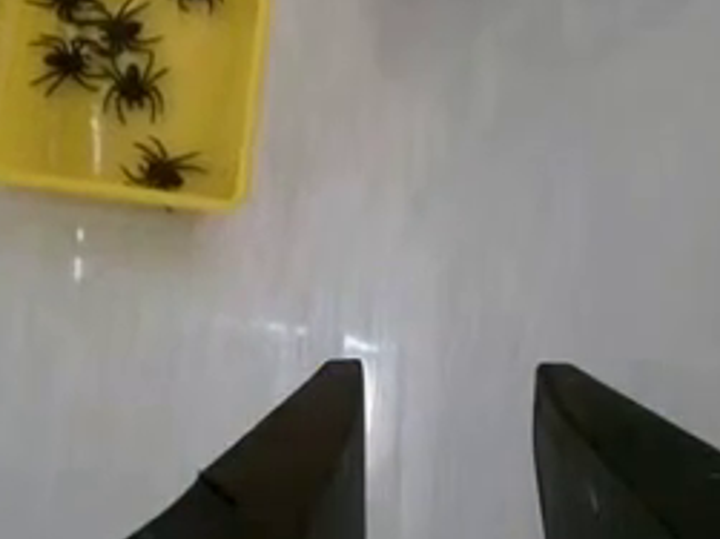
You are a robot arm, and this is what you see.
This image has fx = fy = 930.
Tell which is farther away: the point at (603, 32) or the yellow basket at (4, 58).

point at (603, 32)

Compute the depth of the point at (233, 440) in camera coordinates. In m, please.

0.39

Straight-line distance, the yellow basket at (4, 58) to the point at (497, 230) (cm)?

23

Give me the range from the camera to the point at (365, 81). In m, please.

0.43

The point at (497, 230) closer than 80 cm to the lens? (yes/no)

Yes.

